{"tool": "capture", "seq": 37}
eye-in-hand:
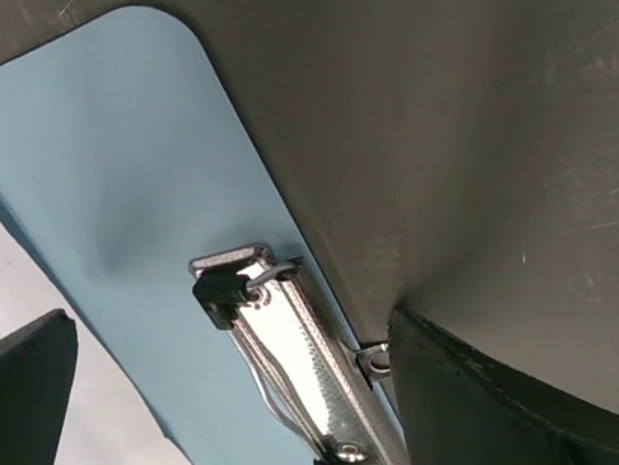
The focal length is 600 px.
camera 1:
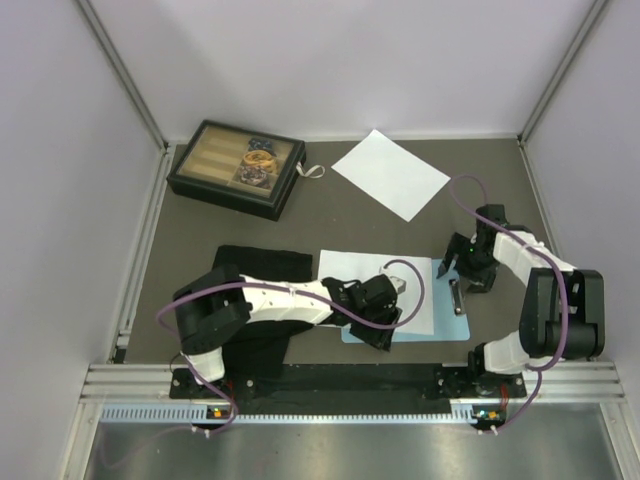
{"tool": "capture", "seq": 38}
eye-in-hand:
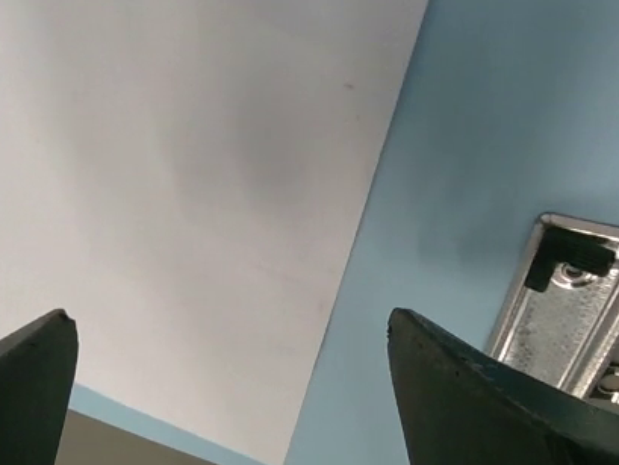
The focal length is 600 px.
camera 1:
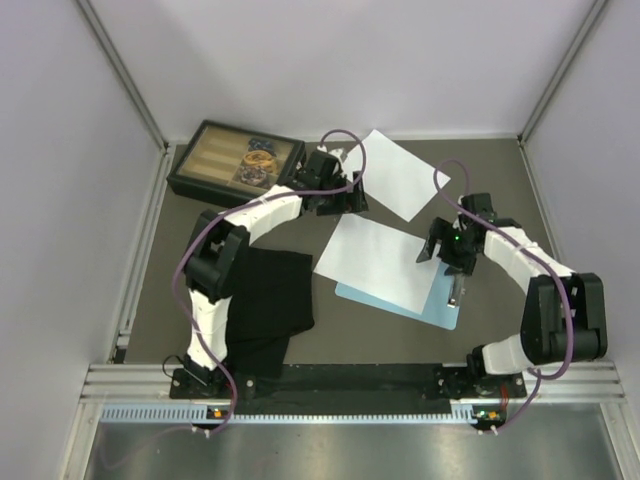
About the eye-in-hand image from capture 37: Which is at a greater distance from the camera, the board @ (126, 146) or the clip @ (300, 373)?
The clip is more distant.

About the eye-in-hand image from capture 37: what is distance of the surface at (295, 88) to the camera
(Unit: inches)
Close to 4.6 in.

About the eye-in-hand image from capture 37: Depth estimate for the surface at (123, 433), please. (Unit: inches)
About 8.3 in from the camera.

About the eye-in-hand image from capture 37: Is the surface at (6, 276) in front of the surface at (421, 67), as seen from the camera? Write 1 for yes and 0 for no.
0

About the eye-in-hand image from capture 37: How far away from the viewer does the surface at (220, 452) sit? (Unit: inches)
About 8.2 in from the camera.

